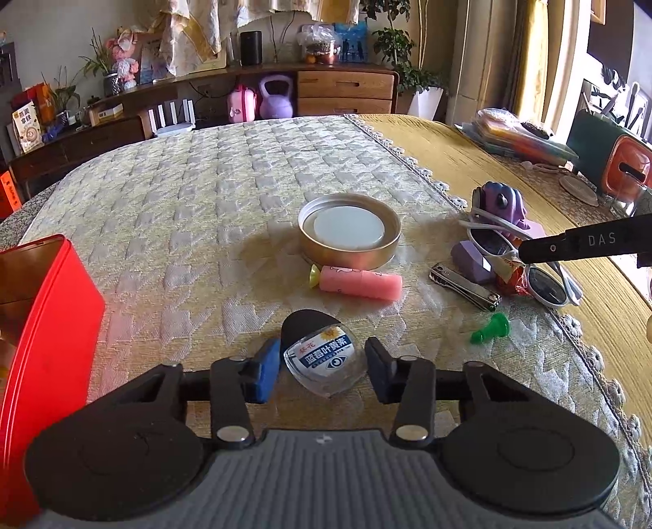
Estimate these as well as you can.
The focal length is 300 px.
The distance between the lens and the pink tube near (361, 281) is 18.9 centimeters.
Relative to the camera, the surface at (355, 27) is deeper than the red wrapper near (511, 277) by 112.3 centimeters.
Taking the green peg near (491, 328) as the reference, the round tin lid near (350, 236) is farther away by 4.6 centimeters.
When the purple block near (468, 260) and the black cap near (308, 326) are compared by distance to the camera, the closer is the black cap.
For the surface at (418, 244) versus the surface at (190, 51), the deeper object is the surface at (190, 51).
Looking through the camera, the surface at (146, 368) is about 15.2 centimeters away.
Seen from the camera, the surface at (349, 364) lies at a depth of 14.5 centimeters.
